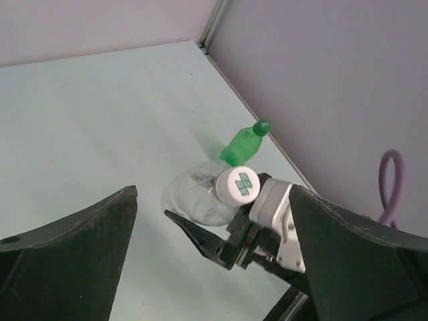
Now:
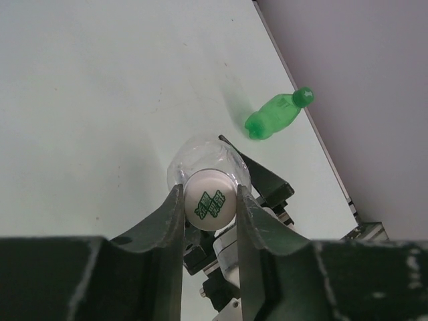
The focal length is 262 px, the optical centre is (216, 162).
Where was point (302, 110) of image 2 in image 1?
[264, 137]
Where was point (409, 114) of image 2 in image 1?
[352, 124]
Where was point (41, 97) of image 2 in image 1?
[39, 170]
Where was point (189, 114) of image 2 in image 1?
[170, 160]
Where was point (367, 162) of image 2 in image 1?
[332, 170]
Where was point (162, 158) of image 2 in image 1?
[154, 202]
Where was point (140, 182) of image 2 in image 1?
[137, 227]
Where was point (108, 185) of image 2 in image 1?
hidden
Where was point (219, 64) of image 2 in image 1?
[187, 112]
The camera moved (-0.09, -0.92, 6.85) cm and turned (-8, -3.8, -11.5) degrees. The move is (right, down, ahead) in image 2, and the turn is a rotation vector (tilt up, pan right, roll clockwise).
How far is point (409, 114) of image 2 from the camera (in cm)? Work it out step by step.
Match in image 1: (352, 124)
Lens distortion: small
Without the rotation = (352, 124) rotated by (8, 3.8, 11.5) degrees = (387, 116)
Shift in x = 387 - 409 = -22 px
Pixels from centre = 387 - 216 = 171 px
Depth = (focal length * move right - pixels from centre * move ahead) / shift = (262 * (-0.09) - 171 * 6.85) / (-22) = (-23.58 - 1171.35) / (-22) = -1194.93 / (-22) = 54.3 cm
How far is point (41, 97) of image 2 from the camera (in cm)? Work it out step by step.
Match in image 1: (39, 170)
Lens distortion: small
Without the rotation = (39, 170) rotated by (8, 3.8, 11.5) degrees = (66, 101)
Shift in x = 66 - 41 = 25 px
Pixels from centre = 66 - 216 = -150 px
Depth = (focal length * move right - pixels from centre * move ahead) / shift = (262 * (-0.09) - (-150) * 6.85) / 25 = (-23.58 - (-1027.5)) / 25 = 1003.92 / 25 = 40.2 cm
